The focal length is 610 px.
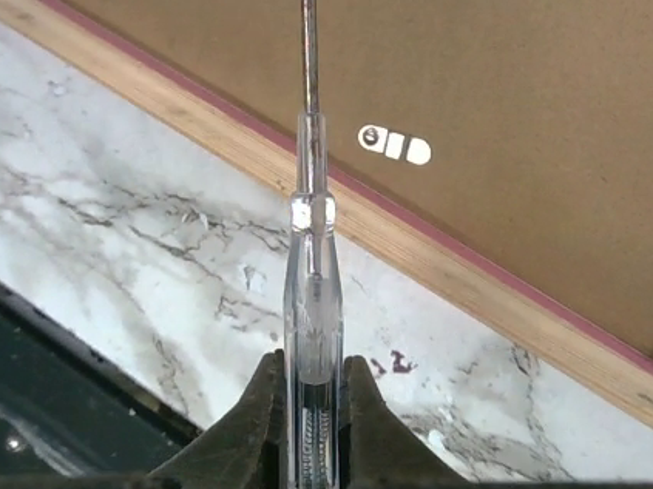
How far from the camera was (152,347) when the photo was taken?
28.1cm

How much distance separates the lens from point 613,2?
153mm

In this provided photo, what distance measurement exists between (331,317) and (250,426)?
33 millimetres

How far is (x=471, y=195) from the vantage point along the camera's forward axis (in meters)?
0.18

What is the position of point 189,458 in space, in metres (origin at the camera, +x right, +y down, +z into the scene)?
(-0.019, 0.030, 0.085)

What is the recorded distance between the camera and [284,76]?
0.653 ft

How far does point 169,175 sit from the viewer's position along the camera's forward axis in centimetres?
24.5

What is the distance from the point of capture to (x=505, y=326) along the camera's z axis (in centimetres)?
18.1

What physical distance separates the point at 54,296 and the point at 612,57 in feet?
0.86

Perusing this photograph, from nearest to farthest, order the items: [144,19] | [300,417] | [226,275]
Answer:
[300,417] < [144,19] < [226,275]

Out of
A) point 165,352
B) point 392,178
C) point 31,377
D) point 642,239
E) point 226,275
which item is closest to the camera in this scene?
point 642,239

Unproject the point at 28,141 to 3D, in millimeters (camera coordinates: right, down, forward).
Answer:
(-131, -45, 273)

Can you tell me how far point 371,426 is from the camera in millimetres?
95

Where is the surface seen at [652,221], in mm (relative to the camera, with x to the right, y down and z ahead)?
(90, -6, 164)

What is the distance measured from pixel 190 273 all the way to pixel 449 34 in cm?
14.3

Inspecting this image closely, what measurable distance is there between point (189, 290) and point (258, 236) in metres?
0.05

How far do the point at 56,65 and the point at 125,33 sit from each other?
0.166ft

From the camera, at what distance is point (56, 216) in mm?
281

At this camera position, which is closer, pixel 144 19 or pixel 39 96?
pixel 144 19

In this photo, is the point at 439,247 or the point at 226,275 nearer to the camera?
the point at 439,247

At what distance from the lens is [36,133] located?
0.27 metres

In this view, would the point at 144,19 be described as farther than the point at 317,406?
Yes

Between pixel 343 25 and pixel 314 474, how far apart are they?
5.09 inches
